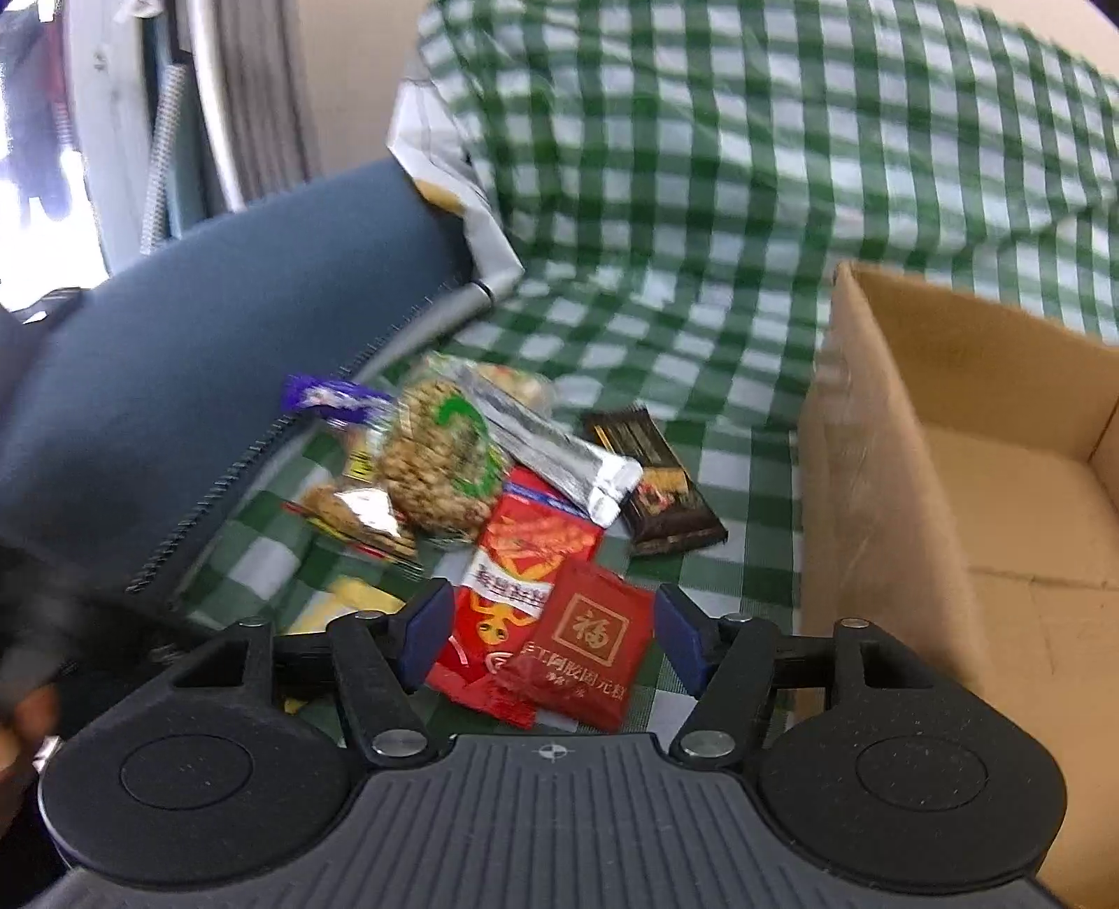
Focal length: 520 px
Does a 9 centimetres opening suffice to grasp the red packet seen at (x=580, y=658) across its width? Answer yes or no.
Yes.
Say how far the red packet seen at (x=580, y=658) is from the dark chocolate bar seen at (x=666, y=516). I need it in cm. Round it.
10 centimetres.
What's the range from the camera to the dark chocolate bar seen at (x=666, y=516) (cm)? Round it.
28 centimetres.
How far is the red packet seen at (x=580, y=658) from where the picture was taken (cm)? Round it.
22 centimetres.
